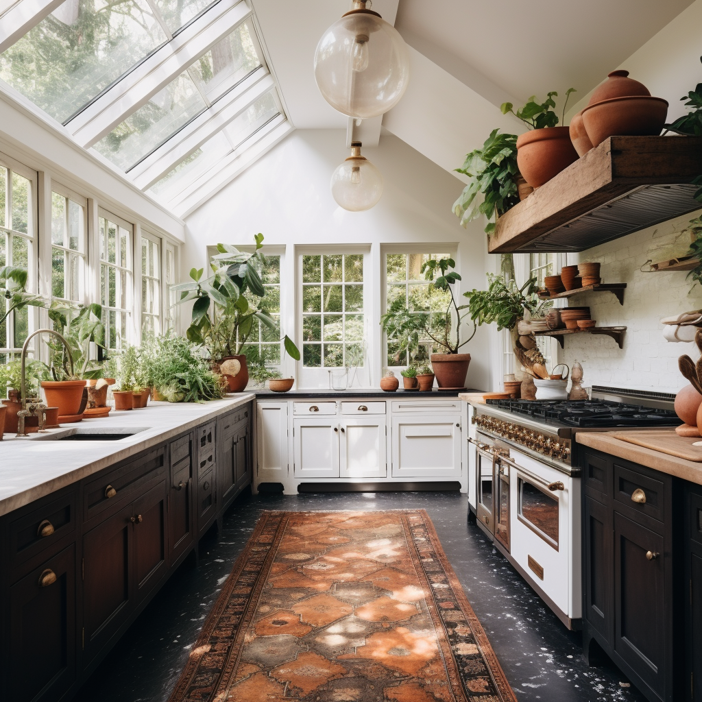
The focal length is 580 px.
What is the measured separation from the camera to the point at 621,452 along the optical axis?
1.91 m

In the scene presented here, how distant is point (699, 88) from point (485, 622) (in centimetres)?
228

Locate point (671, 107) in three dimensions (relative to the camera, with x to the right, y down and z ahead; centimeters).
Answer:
(144, -109, 259)

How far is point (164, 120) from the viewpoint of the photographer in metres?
4.08

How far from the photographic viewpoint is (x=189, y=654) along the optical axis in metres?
2.28

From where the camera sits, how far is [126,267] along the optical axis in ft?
14.5

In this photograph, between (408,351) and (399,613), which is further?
(408,351)

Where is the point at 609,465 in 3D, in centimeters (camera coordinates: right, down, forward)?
(92, 41, 206)

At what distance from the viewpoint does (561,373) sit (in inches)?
139

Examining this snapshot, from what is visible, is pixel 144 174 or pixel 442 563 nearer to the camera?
pixel 442 563

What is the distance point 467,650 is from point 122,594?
1364mm

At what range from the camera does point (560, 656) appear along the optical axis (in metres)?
2.27

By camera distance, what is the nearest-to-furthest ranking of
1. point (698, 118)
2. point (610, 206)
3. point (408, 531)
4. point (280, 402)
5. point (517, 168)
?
point (698, 118)
point (610, 206)
point (517, 168)
point (408, 531)
point (280, 402)

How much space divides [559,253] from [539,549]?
212 cm

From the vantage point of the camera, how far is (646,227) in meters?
2.90

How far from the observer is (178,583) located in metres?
3.07

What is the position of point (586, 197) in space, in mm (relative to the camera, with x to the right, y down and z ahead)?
(924, -604, 2264)

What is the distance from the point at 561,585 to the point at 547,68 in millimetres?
2773

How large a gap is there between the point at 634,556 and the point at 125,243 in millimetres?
3955

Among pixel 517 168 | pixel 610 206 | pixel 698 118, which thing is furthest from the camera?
pixel 517 168

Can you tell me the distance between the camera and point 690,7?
2443 mm

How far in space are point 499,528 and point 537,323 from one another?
4.29 feet

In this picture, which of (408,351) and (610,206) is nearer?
(610,206)
